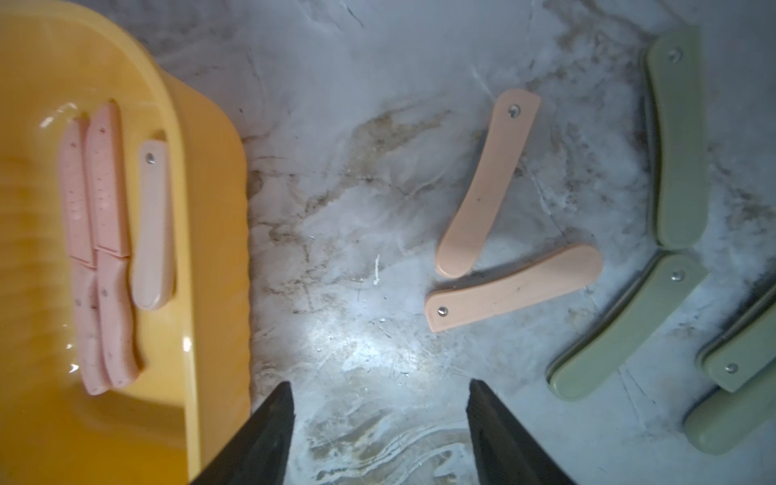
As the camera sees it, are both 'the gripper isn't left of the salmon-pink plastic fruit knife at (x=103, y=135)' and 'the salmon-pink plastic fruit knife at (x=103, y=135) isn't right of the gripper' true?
Yes.

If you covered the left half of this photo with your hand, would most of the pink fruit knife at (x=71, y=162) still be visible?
No.

